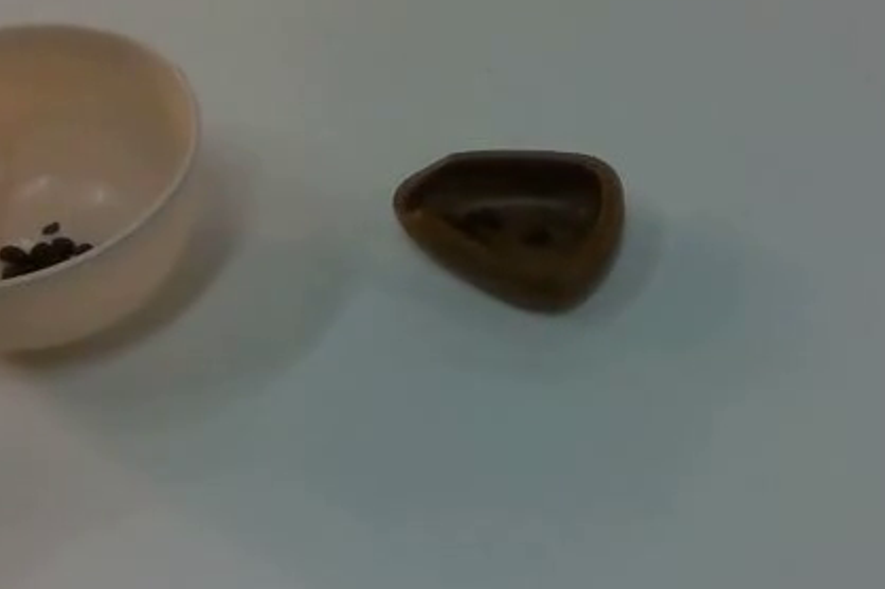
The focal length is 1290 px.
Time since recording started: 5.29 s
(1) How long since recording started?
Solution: 5.29 s
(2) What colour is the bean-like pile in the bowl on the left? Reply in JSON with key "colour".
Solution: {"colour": "dark brown"}
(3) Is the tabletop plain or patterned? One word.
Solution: Plain
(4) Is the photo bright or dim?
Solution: The photo is rather dim, with soft shadows on the surface.
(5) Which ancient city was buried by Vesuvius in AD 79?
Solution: Pompeii was buried by the eruption of Vesuvius in AD 79.
(6) Planning a pinch grasp on the cup located at (515, 225): how wide is it? No need to be exact.
Solution: 3 inches
